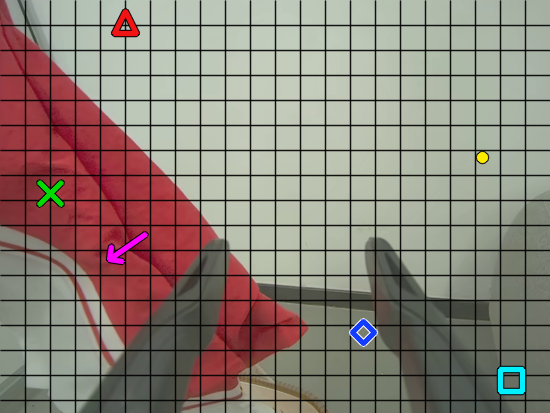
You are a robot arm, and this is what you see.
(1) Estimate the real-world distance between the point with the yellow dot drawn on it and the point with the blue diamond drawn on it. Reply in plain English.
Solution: 0.42 metres or so.
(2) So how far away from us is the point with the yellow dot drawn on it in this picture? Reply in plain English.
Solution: Maybe 0.53 metres.
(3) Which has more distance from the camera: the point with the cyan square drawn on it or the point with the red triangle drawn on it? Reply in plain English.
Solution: The point with the red triangle drawn on it is farther.
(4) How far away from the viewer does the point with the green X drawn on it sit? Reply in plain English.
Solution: About 0.17 metres.
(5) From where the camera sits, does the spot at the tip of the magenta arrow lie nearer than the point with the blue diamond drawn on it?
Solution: Yes
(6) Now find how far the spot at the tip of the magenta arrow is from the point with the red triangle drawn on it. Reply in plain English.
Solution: Estimated: 0.66 metres.
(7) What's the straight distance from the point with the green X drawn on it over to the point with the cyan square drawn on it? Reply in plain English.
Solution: 0.49 metres
